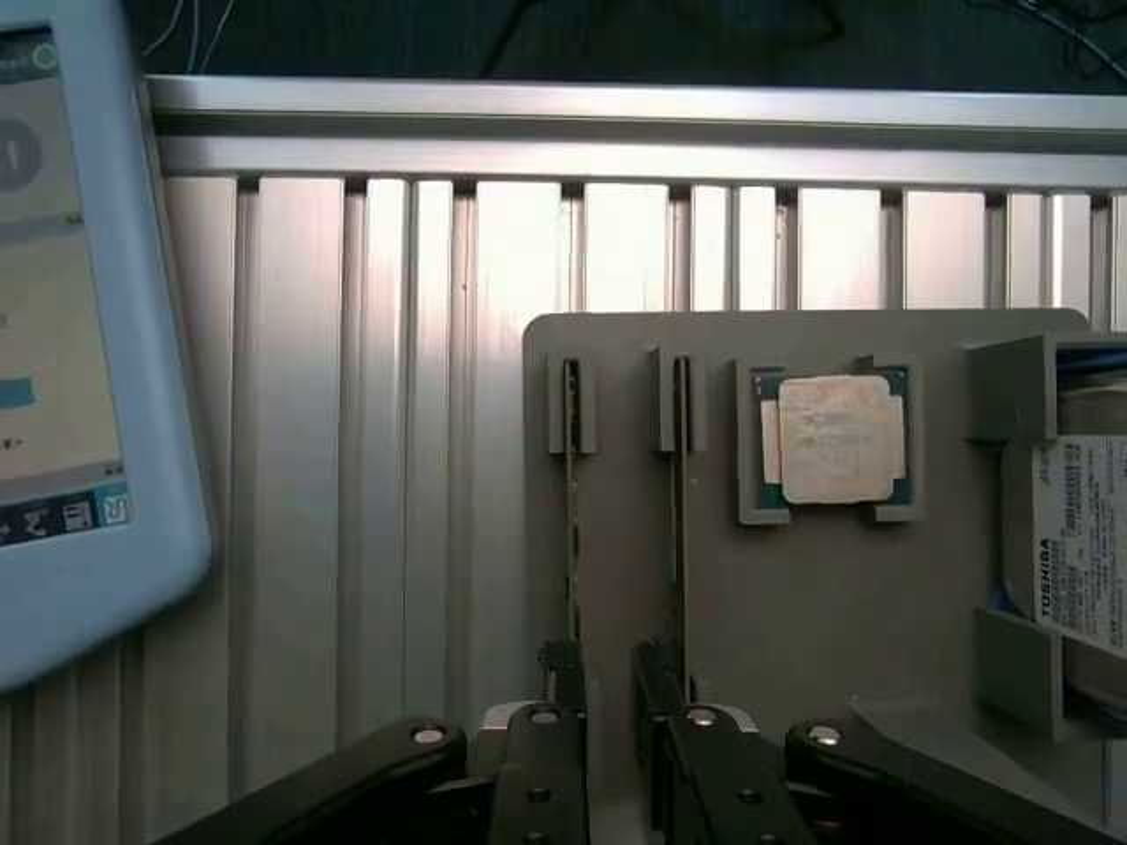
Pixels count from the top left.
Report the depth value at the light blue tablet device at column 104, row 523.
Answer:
0.218 m
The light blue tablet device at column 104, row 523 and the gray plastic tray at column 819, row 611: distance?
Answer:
0.242 m
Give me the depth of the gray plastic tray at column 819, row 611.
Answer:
0.248 m
